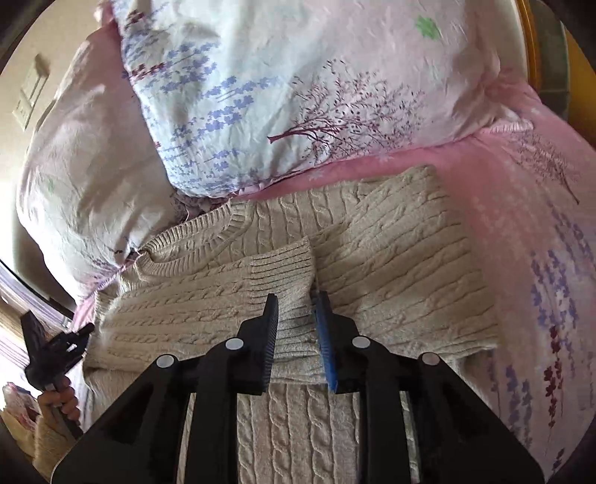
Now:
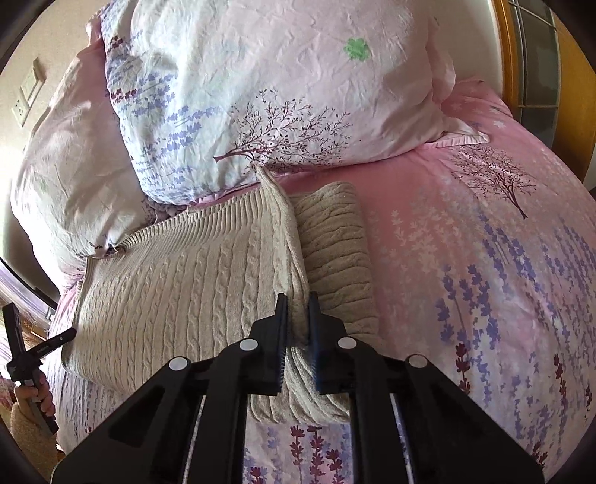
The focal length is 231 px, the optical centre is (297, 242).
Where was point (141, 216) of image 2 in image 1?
[169, 213]
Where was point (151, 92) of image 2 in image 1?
[184, 64]
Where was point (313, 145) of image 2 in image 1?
[387, 124]
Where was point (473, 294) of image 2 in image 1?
[555, 277]
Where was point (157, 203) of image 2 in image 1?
[189, 196]
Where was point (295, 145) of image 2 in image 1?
[366, 123]
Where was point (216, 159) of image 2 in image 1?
[271, 139]
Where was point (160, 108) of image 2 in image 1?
[197, 81]
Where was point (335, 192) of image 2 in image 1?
[425, 175]
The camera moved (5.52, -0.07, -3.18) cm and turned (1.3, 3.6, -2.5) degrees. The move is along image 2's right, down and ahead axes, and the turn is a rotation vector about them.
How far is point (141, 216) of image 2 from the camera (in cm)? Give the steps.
In image 1: (169, 213)
Lens distortion: too large to triangulate
Estimated depth: about 29.6 cm
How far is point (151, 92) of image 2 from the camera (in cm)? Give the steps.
In image 1: (184, 64)
Lens distortion: too large to triangulate
Estimated depth: about 17.5 cm
